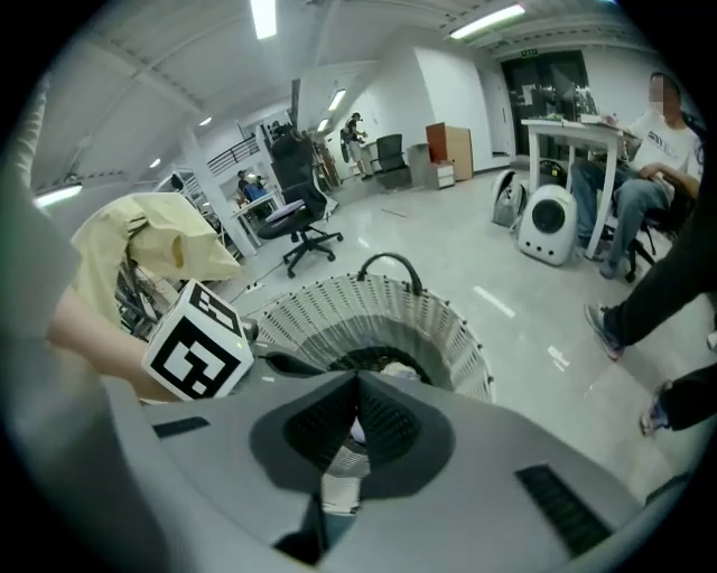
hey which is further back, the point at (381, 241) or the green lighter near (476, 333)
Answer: No green lighter in view
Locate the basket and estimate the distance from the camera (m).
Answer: (448, 319), 0.25 m
